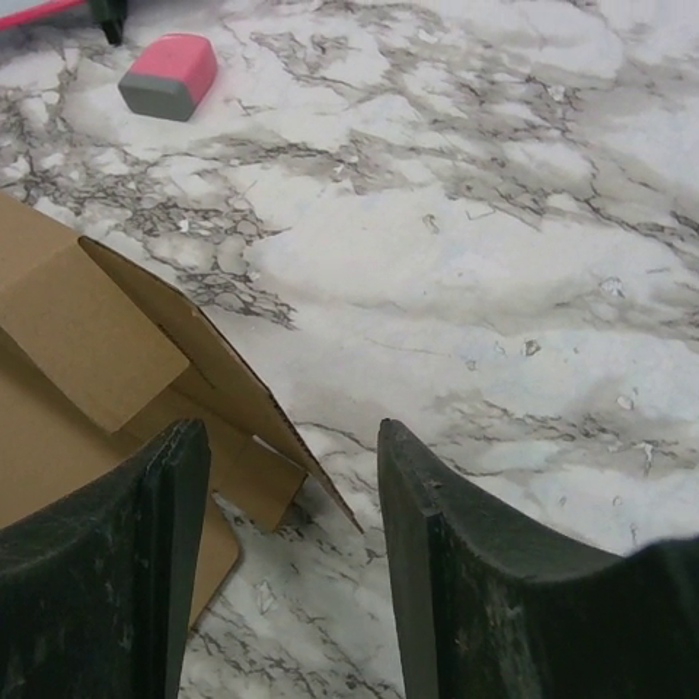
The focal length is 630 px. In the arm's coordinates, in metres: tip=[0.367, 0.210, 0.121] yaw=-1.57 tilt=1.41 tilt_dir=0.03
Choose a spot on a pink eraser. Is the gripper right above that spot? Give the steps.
Pink eraser: at (169, 79)
Going straight down, the gripper lands at: (354, 544)
Gap right in the image ≈ -0.090 m
Gap up in the image ≈ 0.255 m
Image right, in the arm's axes = (cos(yaw), sin(yaw)) = (cos(-1.57), sin(-1.57)) = (0.001, -1.000)
Image up, in the arm's axes = (-sin(yaw), cos(yaw)) = (1.000, 0.001)
Move = gap right * image right + gap up * image up = -0.090 * (0.001, -1.000) + 0.255 * (1.000, 0.001) = (0.255, 0.090) m
Target = tip + move = (0.367, 0.210) + (0.255, 0.090) = (0.622, 0.300) m
Distance to move = sqrt(0.255^2 + 0.090^2) = 0.270 m
Lined up (within 0.02 m)? 0.270 >= 0.02, so no
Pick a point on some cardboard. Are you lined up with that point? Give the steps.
Cardboard: at (2, 393)
Going straight down, the gripper lands at: (354, 544)
Gap right in the image ≈ -0.168 m
Gap up in the image ≈ 0.079 m
Image right, in the arm's axes = (cos(yaw), sin(yaw)) = (cos(-1.57), sin(-1.57)) = (0.001, -1.000)
Image up, in the arm's axes = (-sin(yaw), cos(yaw)) = (1.000, 0.001)
Move = gap right * image right + gap up * image up = -0.168 * (0.001, -1.000) + 0.079 * (1.000, 0.001) = (0.079, 0.168) m
Target = tip + move = (0.367, 0.210) + (0.079, 0.168) = (0.446, 0.378) m
Distance to move = sqrt(0.079^2 + 0.168^2) = 0.186 m
Lined up (within 0.02 m)? 0.186 >= 0.02, so no
